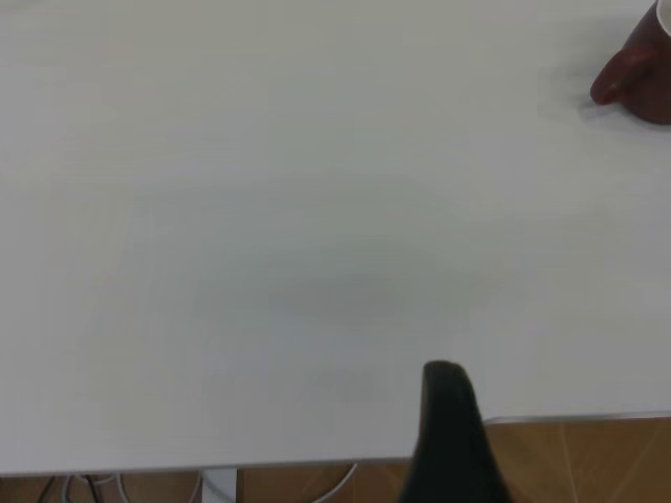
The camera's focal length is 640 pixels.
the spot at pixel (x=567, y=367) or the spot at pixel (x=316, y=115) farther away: The spot at pixel (x=316, y=115)
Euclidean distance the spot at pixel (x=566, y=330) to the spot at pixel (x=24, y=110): 48.9 centimeters
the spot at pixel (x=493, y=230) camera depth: 51.0 centimeters
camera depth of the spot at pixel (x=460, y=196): 52.5 centimeters
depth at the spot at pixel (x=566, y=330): 47.1 centimeters
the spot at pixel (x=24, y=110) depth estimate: 57.0 centimeters
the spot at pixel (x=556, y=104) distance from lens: 56.8 centimeters
